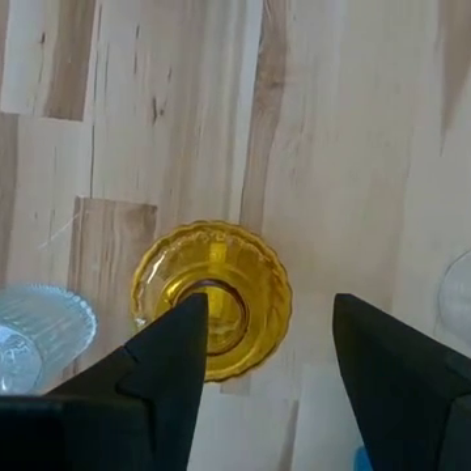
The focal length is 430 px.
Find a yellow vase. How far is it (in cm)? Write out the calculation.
Pixel: (211, 259)
Opposite edges: (151, 248), (278, 342)
Apparent span = sqrt((278 - 151)^2 + (342 - 248)^2) = 158 px
True span: about 5.6 cm
Distance from the camera = focal length * true span / apparent span = 430 * 5.6 / 158 = 15.2 cm
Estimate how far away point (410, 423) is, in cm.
7.0
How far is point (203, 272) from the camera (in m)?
0.14
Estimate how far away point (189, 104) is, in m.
0.22
